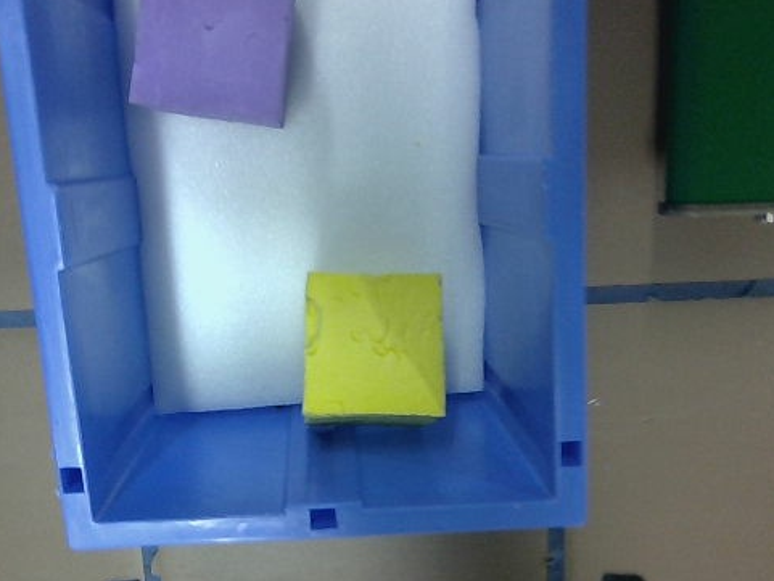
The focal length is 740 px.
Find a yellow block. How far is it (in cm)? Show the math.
Location: (372, 346)
Edges: (373, 421), (376, 275)
Apparent size = √((376 - 373)² + (421 - 275)²) = 146 px
Real size ≈ 6.3 cm
Distance from the camera = focal length × real size / apparent size = 740 × 6.3 / 146 = 31.9 cm
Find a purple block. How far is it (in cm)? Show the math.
Location: (211, 39)
Edges: (135, 31), (290, 49)
Apparent size = √((290 - 135)² + (49 - 31)²) = 156 px
Real size ≈ 6.2 cm
Distance from the camera = focal length × real size / apparent size = 740 × 6.2 / 156 = 29.4 cm
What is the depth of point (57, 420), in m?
0.282
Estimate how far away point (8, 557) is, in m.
0.449
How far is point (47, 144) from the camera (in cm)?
27.2
